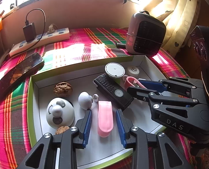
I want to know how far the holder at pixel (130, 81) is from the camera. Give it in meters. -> Somewhere near 0.156 meters.
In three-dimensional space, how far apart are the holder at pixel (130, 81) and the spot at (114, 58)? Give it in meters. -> I'd say 0.052 meters.
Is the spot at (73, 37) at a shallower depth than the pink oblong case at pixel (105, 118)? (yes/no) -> No
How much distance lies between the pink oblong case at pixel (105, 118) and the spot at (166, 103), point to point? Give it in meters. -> 0.077 meters
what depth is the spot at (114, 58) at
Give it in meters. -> Maybe 0.163 meters.
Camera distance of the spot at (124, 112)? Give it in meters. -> 0.135 meters.
